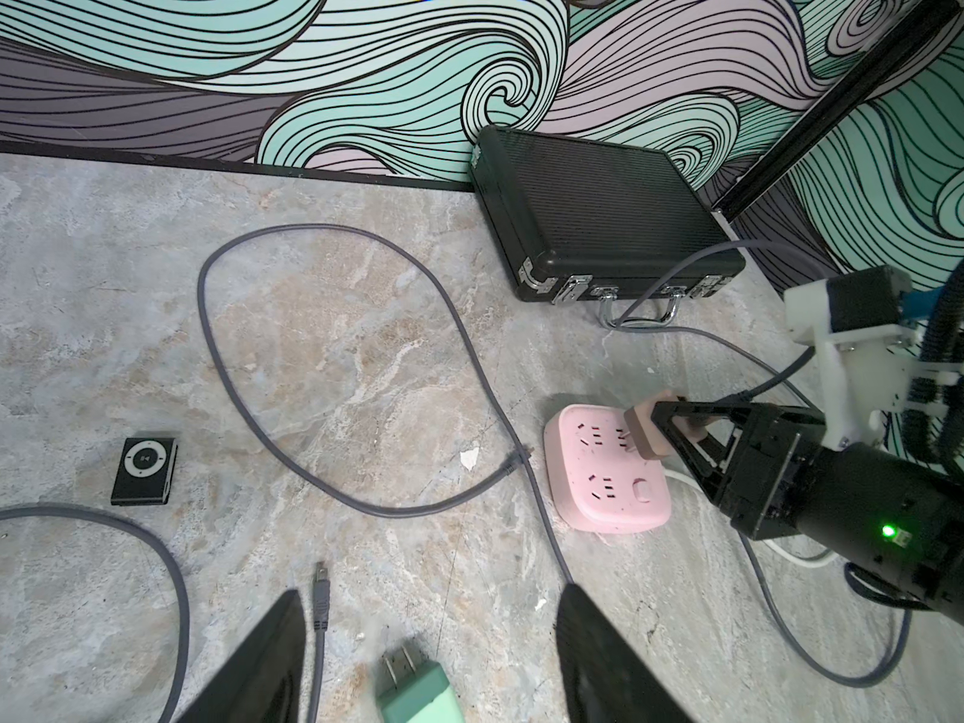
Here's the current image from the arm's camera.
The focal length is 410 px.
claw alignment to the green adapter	left by 6 mm, down by 175 mm
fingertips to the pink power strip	277 mm
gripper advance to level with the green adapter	65 mm
